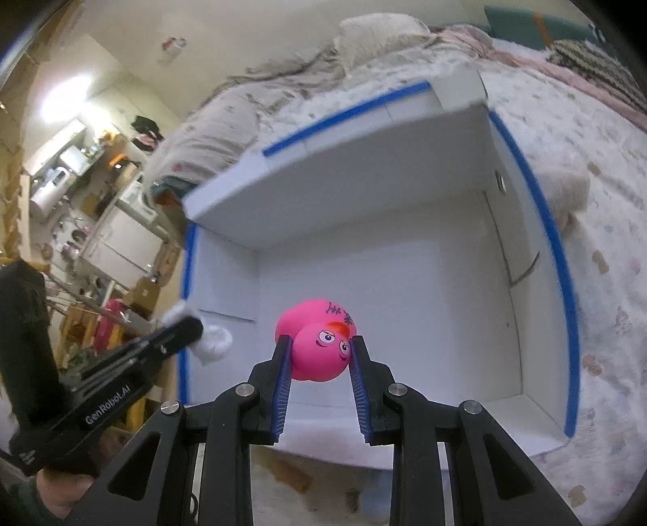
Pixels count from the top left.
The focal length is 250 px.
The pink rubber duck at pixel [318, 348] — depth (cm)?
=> 10.8
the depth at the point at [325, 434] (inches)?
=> 6.6
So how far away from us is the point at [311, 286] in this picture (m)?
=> 0.307
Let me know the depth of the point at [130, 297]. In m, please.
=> 1.701
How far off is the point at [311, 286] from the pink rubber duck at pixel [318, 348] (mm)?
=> 201
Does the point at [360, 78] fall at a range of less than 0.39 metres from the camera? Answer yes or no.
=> No
